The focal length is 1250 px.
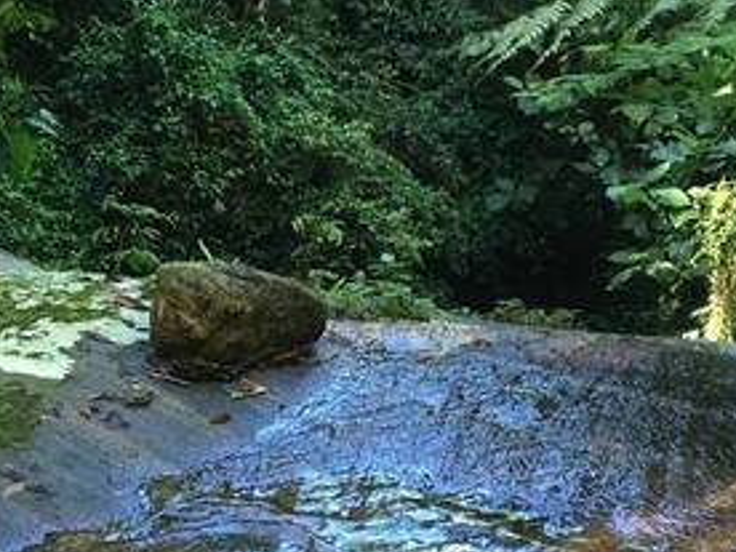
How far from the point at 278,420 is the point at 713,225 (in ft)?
8.53

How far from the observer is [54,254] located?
23.8ft

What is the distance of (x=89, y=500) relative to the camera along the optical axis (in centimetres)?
293

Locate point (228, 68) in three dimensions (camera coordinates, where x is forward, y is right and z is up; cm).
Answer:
(827, -94, 140)

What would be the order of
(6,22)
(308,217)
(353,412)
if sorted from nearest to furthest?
(353,412) → (6,22) → (308,217)

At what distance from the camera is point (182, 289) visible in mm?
3622

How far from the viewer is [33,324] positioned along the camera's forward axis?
3.68 meters

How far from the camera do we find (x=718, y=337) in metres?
5.43

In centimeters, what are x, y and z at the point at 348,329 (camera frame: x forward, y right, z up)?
(443, -7, -18)

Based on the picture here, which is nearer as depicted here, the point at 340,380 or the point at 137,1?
the point at 340,380

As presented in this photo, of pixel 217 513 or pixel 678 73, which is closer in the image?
pixel 217 513

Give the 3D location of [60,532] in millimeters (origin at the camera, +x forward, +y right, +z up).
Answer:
(2774, -677, -559)

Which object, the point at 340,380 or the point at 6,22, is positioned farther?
the point at 6,22

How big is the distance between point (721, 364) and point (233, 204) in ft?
15.3

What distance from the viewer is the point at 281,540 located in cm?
281

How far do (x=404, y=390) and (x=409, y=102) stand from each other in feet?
19.6

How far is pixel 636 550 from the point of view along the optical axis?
9.31ft

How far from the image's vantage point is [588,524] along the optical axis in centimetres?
298

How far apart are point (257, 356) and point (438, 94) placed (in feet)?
19.9

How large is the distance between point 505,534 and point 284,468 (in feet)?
2.05

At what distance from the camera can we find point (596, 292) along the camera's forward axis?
9401 millimetres

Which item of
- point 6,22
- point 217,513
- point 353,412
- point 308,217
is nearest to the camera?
point 217,513

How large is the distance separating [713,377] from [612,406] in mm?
418
